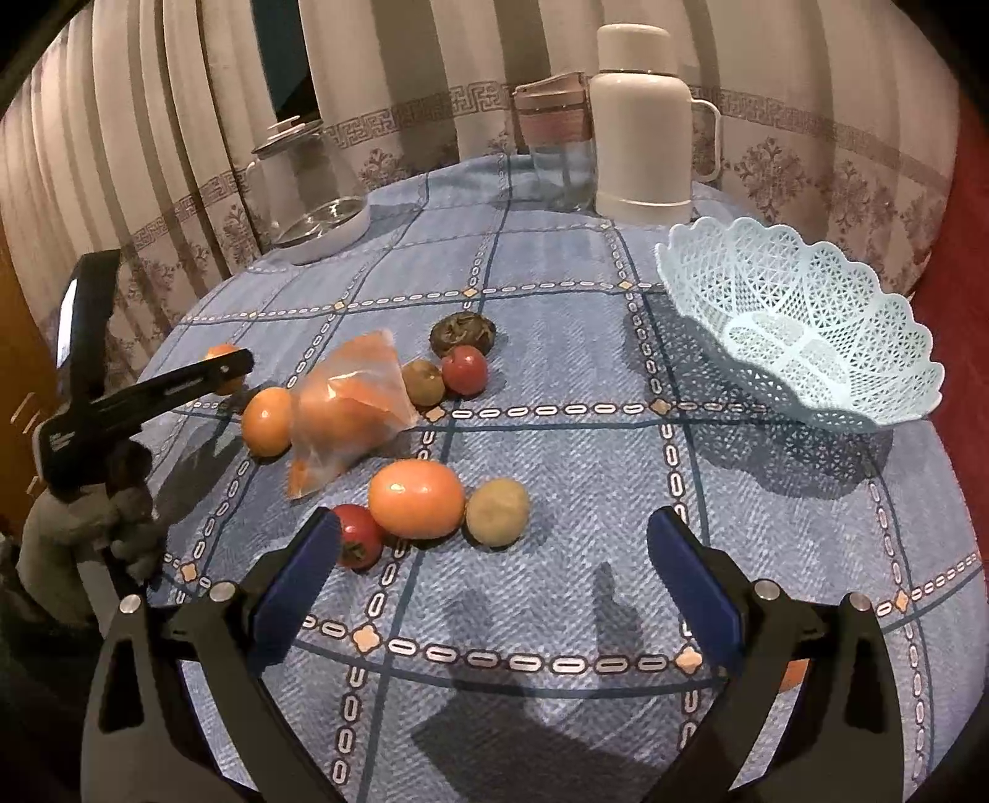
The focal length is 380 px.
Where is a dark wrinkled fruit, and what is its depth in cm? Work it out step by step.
Position in the image: (462, 327)
Edges: (430, 335), (496, 331)
Size in the image = sqrt((496 - 430)^2 + (335 - 331)^2) = 66 px
Real size ≈ 4.3 cm
Depth = focal length * real size / size in the image = 380 * 4.3 / 66 = 24.8 cm
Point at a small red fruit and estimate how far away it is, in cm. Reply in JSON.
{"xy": [362, 536], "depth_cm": 14.8}
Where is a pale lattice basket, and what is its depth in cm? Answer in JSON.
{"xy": [802, 324], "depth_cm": 21.7}
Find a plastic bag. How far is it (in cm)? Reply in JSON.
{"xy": [352, 403], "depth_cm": 17.5}
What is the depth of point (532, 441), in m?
0.193
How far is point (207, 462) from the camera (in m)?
0.219
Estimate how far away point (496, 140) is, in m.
0.468
